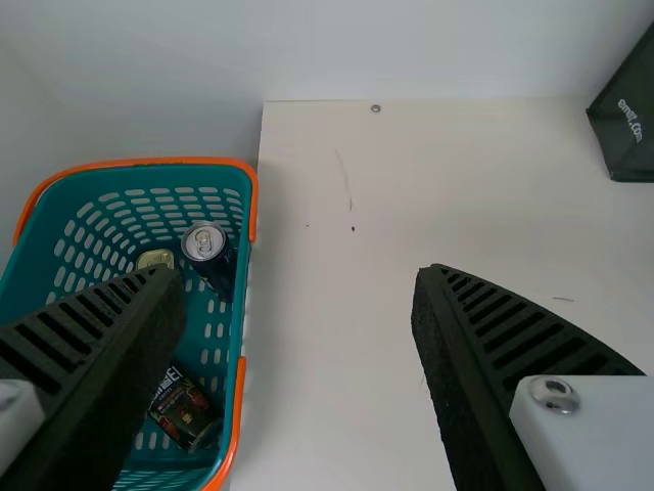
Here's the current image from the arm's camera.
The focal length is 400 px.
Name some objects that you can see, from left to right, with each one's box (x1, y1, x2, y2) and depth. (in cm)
- teal plastic basket: [0, 158, 256, 491]; 53.0 cm
- gold can: [136, 249, 174, 269]; 59.7 cm
- black beverage can: [148, 364, 219, 453]; 47.9 cm
- black beverage can: [181, 221, 236, 303]; 48.4 cm
- black fabric bag: [587, 25, 654, 182]; 50.8 cm

